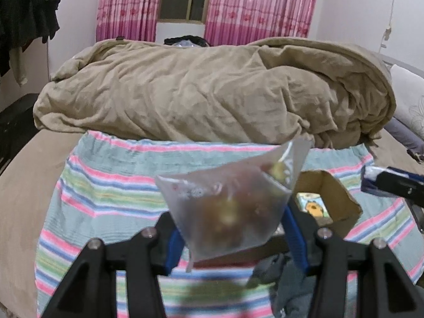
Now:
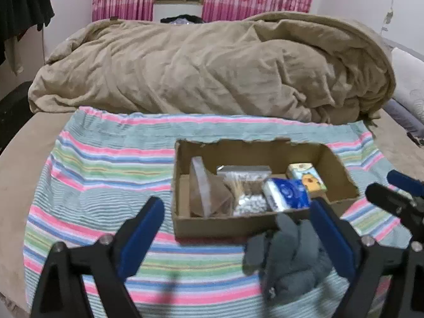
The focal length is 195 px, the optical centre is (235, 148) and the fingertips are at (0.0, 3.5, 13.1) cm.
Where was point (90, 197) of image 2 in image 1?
[103, 224]
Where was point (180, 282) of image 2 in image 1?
[193, 306]
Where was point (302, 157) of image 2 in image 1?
[306, 184]
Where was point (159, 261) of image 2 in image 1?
[173, 287]
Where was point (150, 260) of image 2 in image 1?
[166, 286]
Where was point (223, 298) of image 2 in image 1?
out of view
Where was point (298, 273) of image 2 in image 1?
[307, 295]
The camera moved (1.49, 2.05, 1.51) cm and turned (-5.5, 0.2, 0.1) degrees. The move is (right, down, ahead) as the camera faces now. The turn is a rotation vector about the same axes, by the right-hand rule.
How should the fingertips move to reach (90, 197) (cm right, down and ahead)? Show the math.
Match in image 1: (103, 224)
Lens distortion: too large to triangulate
Estimated depth ≈ 23.6 cm
Right of the camera ≈ -22.7 cm
Down from the camera ≈ 7.8 cm
Offset = (right, down, depth) - fingertips = (-22.7, 7.8, 23.6) - (0.0, 3.5, 13.1) = (-22.7, 4.3, 10.5) cm
If I closed now, would that point be between the fingertips? no
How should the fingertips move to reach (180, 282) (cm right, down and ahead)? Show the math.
Match in image 1: (193, 306)
Lens distortion: too large to triangulate
Estimated depth ≈ 17.6 cm
Right of the camera ≈ -6.2 cm
Down from the camera ≈ 15.3 cm
Offset = (right, down, depth) - fingertips = (-6.2, 15.3, 17.6) - (0.0, 3.5, 13.1) = (-6.2, 11.8, 4.5) cm
If I closed now, would that point be between the fingertips? no
